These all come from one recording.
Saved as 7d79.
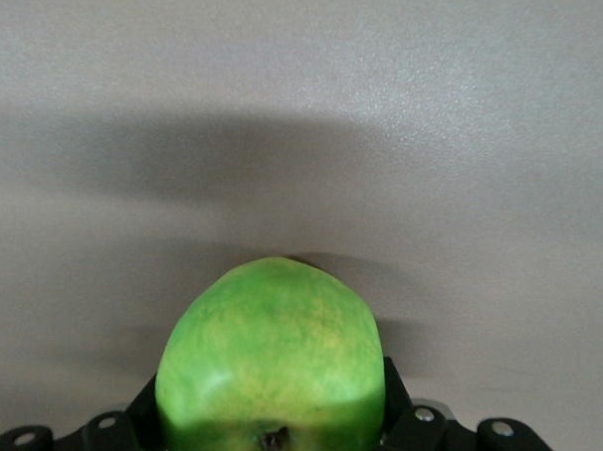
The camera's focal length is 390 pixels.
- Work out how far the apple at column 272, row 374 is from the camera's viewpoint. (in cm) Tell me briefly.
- The depth is 10.2 centimetres.
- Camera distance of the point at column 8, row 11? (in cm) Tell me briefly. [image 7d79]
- About 14.1 centimetres.
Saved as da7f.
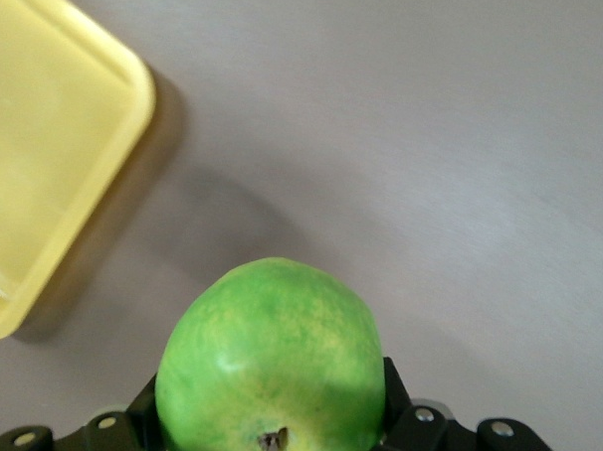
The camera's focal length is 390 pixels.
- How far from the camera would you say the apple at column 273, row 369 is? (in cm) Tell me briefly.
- Its depth is about 11.1 centimetres.
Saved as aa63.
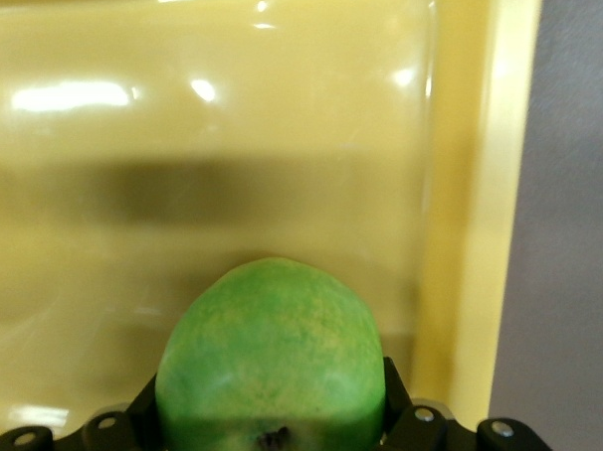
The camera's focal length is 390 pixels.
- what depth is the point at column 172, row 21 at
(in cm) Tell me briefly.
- I'd say 14.5 centimetres.
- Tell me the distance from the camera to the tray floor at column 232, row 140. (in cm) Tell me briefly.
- Maybe 15.3 centimetres.
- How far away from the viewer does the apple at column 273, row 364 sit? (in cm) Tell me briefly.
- The apple at column 273, row 364 sits about 10.3 centimetres away.
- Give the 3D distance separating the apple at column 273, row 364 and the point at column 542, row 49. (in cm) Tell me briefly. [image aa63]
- approx 13.5 centimetres
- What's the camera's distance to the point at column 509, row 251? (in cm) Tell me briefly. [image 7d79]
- It's about 15.4 centimetres away.
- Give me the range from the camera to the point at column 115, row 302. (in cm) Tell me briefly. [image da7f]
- 31.8 centimetres or so.
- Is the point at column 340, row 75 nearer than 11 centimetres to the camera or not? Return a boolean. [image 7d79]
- False
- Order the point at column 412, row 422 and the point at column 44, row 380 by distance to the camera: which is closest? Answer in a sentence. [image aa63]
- It looks like the point at column 412, row 422 is nearer.
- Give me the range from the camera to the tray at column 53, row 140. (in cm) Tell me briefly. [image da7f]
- It's about 30.2 centimetres away.
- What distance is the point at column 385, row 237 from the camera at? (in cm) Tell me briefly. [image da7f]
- Close to 28.0 centimetres.
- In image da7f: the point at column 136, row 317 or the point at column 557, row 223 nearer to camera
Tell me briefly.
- The point at column 557, row 223.
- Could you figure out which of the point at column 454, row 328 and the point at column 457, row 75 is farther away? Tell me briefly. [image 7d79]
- The point at column 454, row 328, it's more distant.
